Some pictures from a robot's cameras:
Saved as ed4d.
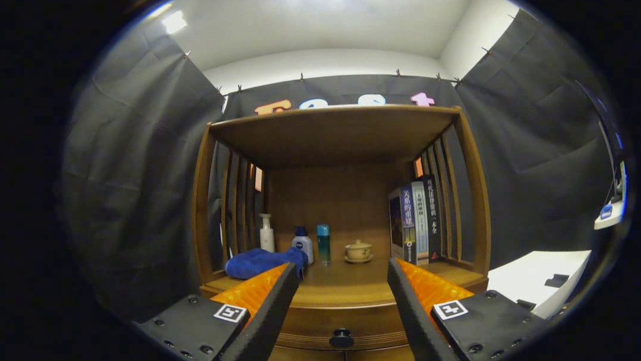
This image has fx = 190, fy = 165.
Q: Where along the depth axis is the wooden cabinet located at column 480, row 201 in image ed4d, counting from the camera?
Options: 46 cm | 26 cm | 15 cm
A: 26 cm
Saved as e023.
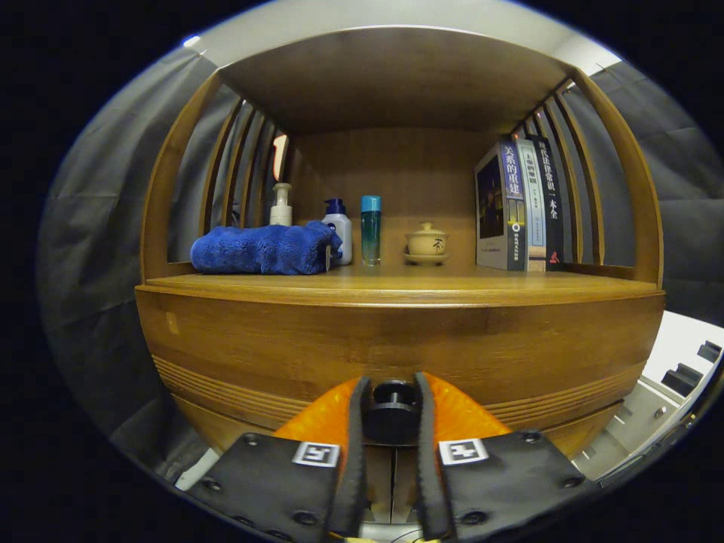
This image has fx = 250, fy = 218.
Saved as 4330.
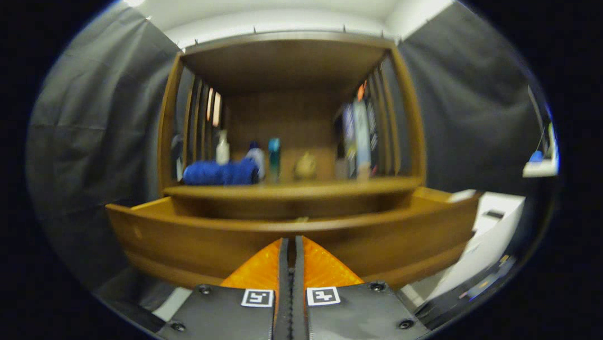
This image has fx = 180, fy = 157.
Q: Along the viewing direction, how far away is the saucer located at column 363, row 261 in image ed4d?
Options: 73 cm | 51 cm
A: 51 cm
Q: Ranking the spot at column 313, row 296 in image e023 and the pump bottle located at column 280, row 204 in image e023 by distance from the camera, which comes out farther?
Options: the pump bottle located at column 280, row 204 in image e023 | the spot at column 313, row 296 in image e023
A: the pump bottle located at column 280, row 204 in image e023
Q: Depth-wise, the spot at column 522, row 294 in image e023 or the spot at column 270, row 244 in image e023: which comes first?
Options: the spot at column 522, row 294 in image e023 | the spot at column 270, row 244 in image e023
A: the spot at column 522, row 294 in image e023
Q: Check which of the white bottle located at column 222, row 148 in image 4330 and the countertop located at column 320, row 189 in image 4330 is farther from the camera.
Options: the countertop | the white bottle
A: the white bottle
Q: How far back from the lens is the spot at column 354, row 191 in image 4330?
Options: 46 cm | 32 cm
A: 32 cm
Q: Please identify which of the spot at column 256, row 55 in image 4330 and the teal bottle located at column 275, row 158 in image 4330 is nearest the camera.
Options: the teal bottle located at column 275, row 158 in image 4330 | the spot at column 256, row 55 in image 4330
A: the spot at column 256, row 55 in image 4330
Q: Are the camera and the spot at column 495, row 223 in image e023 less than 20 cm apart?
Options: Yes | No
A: No
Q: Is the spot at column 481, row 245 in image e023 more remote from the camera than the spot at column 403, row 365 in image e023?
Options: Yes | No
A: Yes
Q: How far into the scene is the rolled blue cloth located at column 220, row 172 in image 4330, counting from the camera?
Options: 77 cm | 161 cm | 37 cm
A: 37 cm
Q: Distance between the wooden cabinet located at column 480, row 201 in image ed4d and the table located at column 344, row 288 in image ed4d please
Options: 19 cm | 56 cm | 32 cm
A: 32 cm
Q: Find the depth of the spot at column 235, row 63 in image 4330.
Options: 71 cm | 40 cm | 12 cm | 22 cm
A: 40 cm
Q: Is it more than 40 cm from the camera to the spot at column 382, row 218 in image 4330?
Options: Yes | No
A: No
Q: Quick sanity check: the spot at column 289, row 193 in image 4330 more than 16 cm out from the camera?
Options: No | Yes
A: Yes
